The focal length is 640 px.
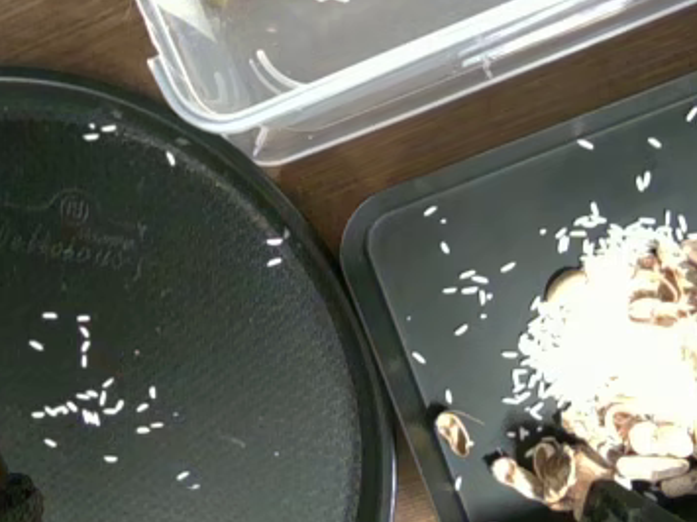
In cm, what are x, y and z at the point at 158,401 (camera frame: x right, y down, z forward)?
(-9.2, 6.8, 30.0)

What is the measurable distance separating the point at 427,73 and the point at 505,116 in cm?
3.9

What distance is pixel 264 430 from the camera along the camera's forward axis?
0.979 ft

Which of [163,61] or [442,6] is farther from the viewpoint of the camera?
[442,6]

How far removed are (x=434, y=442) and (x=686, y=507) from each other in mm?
112

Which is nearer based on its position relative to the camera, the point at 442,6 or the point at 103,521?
the point at 442,6

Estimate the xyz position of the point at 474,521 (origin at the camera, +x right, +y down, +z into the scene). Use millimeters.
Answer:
(58, 122, 298)

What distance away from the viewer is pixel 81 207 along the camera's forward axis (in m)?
0.29

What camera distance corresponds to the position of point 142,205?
292 mm

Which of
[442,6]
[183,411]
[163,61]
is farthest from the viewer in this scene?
[183,411]

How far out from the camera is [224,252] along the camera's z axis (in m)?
0.29

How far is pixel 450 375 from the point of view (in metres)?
0.29

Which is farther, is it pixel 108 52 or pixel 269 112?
pixel 108 52

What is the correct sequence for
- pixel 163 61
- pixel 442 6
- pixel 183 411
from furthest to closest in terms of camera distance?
pixel 183 411
pixel 442 6
pixel 163 61

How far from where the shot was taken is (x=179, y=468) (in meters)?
0.30

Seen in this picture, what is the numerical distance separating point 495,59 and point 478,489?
0.632 feet

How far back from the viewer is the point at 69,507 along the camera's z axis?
309 mm

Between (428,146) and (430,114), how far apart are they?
0.01 meters

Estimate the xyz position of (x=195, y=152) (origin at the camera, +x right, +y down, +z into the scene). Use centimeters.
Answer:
(-6.9, -4.9, 28.4)

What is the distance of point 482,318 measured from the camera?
289 mm

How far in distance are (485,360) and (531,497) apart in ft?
0.22

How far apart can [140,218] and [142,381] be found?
0.08m

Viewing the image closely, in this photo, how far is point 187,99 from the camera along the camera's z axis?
7.31 inches
